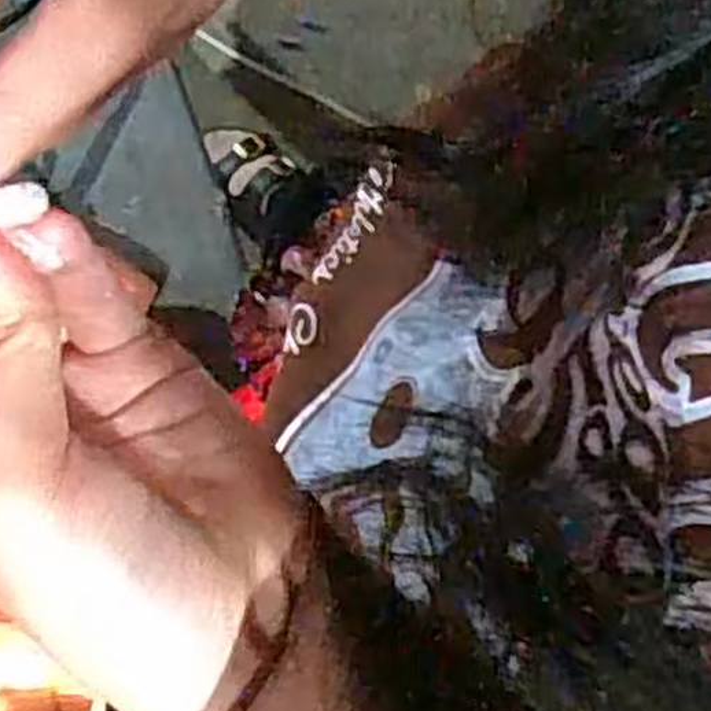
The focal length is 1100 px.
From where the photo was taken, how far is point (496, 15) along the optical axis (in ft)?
1.005

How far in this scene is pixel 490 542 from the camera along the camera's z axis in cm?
26.2

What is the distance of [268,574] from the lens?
22.2 cm

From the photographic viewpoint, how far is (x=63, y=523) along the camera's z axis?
0.648 ft

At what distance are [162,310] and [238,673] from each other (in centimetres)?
33.3

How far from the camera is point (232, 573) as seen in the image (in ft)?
0.714

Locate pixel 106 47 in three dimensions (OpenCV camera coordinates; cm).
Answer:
(-4.1, -5.0, 17.3)

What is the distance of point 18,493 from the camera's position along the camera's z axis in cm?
19.5

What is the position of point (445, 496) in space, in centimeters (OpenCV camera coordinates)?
(2.2, 3.5, 28.7)

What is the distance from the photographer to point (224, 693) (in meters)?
0.212

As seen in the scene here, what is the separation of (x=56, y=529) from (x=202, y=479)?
4.0 cm

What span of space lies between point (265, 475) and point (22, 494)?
57 millimetres

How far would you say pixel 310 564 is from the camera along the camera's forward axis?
228 millimetres

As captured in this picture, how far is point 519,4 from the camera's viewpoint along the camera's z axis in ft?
0.996

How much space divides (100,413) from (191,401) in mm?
20

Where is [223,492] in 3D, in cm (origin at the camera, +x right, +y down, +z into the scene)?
(-2.8, 2.8, 22.7)
